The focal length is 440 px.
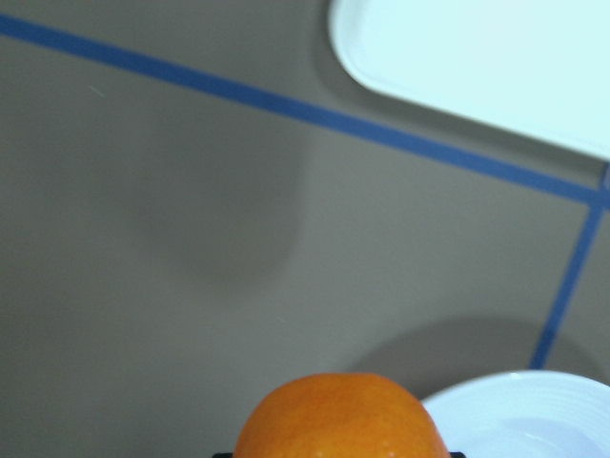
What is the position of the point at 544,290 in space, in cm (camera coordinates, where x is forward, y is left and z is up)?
(26.2, -14.1, -3.5)

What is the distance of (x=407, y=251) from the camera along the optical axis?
0.819ft

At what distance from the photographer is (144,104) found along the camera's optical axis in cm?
22.5

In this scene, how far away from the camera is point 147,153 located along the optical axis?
0.749 ft

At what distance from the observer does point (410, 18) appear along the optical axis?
0.229 metres

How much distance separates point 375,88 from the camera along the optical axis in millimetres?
225

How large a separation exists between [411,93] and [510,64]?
5.9 cm

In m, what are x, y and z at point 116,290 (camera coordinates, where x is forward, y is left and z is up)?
(0.236, 0.101, -0.031)

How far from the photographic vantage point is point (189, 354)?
0.245 m

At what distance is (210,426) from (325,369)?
0.238 feet

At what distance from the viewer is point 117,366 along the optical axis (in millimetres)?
242

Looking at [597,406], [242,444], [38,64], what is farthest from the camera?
[597,406]

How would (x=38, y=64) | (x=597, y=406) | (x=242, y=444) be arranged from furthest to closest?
1. (x=597, y=406)
2. (x=38, y=64)
3. (x=242, y=444)

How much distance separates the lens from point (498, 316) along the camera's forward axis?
0.856 ft

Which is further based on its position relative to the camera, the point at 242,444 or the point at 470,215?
the point at 470,215

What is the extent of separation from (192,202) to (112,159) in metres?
0.045

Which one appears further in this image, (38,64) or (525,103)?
(525,103)

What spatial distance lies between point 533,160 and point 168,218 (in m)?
0.204

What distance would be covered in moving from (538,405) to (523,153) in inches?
5.42

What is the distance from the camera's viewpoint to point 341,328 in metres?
0.252

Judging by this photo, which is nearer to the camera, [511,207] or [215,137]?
[215,137]

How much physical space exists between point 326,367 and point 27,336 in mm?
163

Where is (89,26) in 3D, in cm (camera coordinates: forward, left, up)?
(21.7, 10.6, 10.1)
